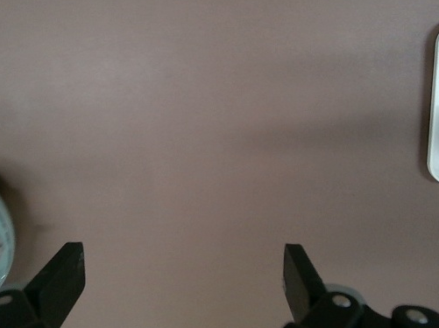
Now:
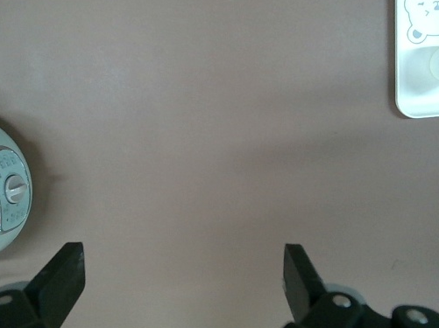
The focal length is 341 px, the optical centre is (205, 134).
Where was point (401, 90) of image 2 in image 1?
[435, 151]
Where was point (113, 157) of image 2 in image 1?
[103, 209]
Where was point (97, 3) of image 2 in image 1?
[87, 40]
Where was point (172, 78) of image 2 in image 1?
[169, 127]
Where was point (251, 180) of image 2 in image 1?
[254, 242]
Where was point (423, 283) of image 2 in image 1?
out of view
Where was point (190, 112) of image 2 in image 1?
[189, 165]
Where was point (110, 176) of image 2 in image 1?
[100, 229]
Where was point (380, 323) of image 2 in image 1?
on the gripper
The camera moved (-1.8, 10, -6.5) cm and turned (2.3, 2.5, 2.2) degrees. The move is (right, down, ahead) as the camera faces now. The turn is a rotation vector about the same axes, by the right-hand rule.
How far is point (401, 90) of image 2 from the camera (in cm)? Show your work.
In image 1: (435, 151)
Lens distortion: small
With the camera's turn undone = (435, 151) rotated by (-2.3, -2.5, -2.2) degrees = (415, 156)
Parallax in y = 156 − 90 = 66 px
Pixels from centre = 156 − 134 = 22 px
Depth = (focal length × move down − pixels from centre × move ahead) ÷ parallax = (341 × 10 − 22 × (-6.5)) ÷ 66 = (3410 − (-143)) ÷ 66 = 3553 ÷ 66 = 53.8 cm
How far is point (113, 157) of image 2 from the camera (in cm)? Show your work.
In image 1: (103, 209)
Lens distortion: small
With the camera's turn undone = (103, 209) rotated by (-2.3, -2.5, -2.2) degrees = (89, 229)
Parallax in y = 229 − 157 = 72 px
Pixels from centre = 229 − 134 = 95 px
Depth = (focal length × move down − pixels from centre × move ahead) ÷ parallax = (341 × 10 − 95 × (-6.5)) ÷ 72 = (3410 − (-617.5)) ÷ 72 = 4027.5 ÷ 72 = 55.9 cm
